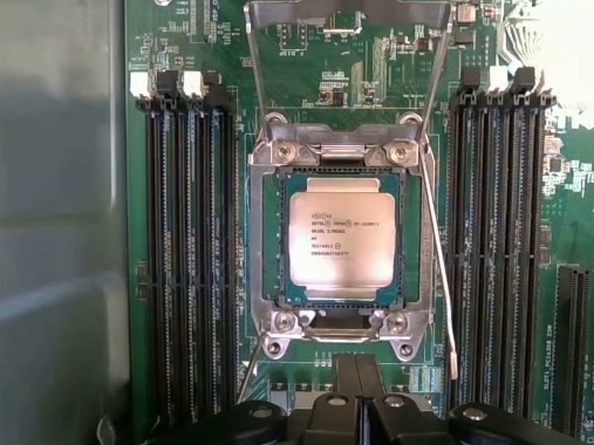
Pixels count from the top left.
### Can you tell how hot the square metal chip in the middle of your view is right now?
No, I can't tell its temperature from what I see.

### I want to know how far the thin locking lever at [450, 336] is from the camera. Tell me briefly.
Estimated at 187 mm.

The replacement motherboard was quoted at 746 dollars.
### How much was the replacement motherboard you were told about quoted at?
The replacement motherboard was quoted at 746 dollars.

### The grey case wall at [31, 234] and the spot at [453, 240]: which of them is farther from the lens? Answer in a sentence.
The more distant is the spot at [453, 240].

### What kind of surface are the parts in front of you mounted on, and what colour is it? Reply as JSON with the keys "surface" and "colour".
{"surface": "circuit board", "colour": "green"}

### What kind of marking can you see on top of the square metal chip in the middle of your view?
Several lines of small dark text

